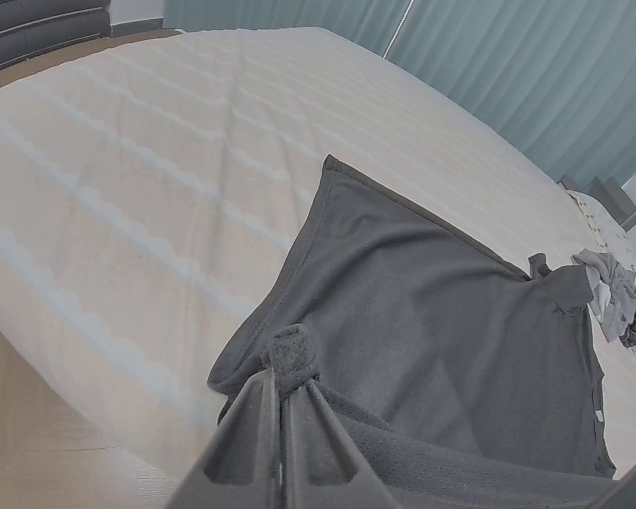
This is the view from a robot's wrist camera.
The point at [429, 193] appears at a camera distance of forty-three centimetres.
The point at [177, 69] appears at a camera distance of thirty-five centimetres.
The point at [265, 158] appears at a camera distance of thirty-one centimetres.
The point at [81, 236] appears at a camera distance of seventeen centimetres.
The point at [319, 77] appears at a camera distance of fifty-five centimetres.
